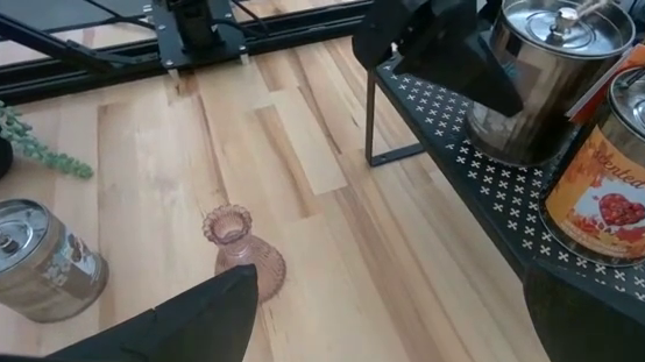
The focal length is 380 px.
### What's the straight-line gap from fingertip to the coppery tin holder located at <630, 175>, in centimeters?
The coppery tin holder located at <630, 175> lies roughly 15.1 cm from the fingertips.

